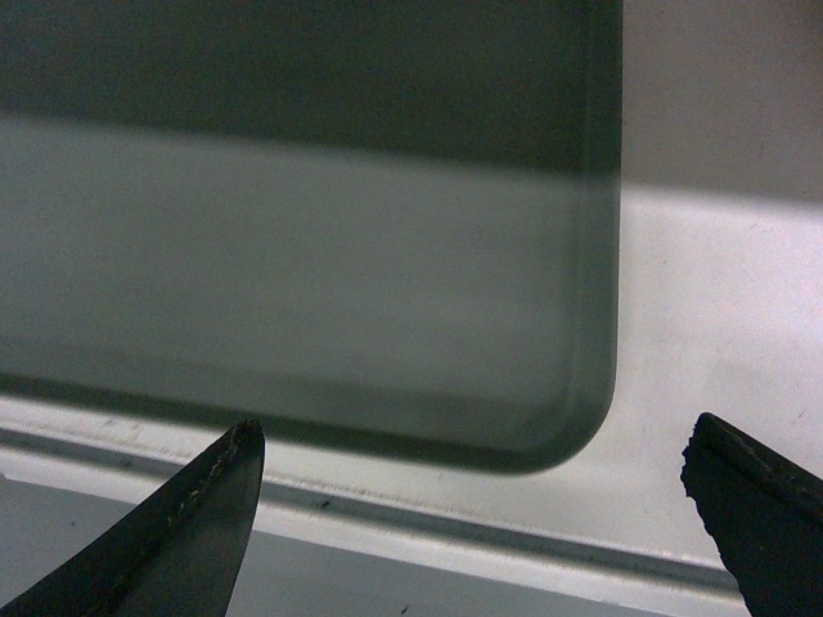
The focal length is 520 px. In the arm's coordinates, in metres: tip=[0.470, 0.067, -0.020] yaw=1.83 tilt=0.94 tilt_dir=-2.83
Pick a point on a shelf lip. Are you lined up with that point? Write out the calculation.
Shelf lip: at (386, 531)
Spot straight below the gripper: (466, 474)
Error right in the image ≈ -0.026 m
Error up in the image ≈ -0.016 m
Image right, in the arm's axes = (cos(yaw), sin(yaw)) = (cos(1.83), sin(1.83)) = (-0.256, 0.967)
Image up, in the arm's axes = (-sin(yaw), cos(yaw)) = (-0.967, -0.256)
Move = error right × image right + error up × image up = -0.026 × (-0.256, 0.967) + (-0.016) × (-0.967, -0.256) = (0.022, -0.021) m
Goal = tip + move = (0.470, 0.067) + (0.022, -0.021) = (0.492, 0.046) m
Distance to move = √(0.022² + (-0.021)²) = 0.030 m
Lined up (within 0.02 m)? 0.030 ≥ 0.02, so no
